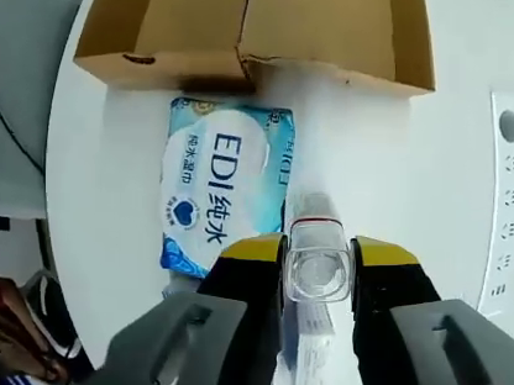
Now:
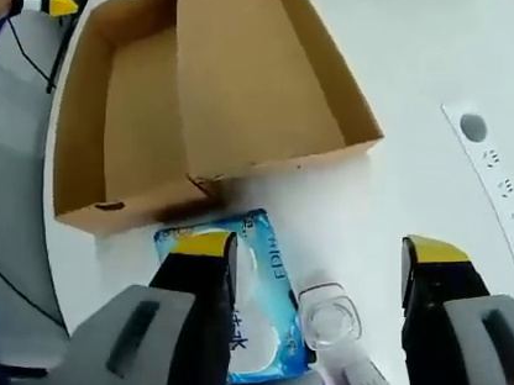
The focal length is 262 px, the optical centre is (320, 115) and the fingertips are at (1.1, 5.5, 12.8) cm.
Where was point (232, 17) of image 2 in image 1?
out of view
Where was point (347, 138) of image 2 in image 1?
[399, 76]
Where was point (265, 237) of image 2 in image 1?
[285, 138]
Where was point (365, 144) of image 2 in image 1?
[414, 89]
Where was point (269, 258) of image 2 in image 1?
[281, 161]
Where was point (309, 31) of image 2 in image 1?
out of view
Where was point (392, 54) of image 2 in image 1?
[467, 21]
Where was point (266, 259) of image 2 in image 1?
[277, 160]
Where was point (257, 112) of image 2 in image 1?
[326, 14]
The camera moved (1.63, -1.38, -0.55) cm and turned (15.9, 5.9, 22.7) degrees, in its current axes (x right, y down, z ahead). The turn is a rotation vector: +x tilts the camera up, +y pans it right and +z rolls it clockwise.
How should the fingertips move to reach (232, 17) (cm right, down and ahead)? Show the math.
Same point in image 1: out of view, so can't triangulate
Depth by eye ≈ 27.1 cm
Right of the camera ≈ -9.9 cm
Down from the camera ≈ -11.2 cm
From the fingertips = (right, down, depth) − fingertips = (-9.9, -11.2, 27.1) − (1.1, 5.5, 12.8) = (-11.0, -16.7, 14.3) cm
If I closed now, would that point be between the fingertips? no
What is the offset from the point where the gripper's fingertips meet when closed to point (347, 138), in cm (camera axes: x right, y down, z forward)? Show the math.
Same point in image 1: (399, 76)
Lens distortion: too large to triangulate
Depth by eye ≈ 26.1 cm
Right of the camera = (x − centre x) × depth ÷ focal length = (347 − 320) × 26.1 ÷ 262 = 2.7 cm
Down from the camera = (y − centre y) × depth ÷ focal length = (138 − 115) × 26.1 ÷ 262 = 2.3 cm
From the fingertips = (right, down, depth) − fingertips = (2.7, 2.3, 26.1) − (1.1, 5.5, 12.8) = (1.6, -3.2, 13.3) cm
If I closed now, would that point be between the fingertips? no
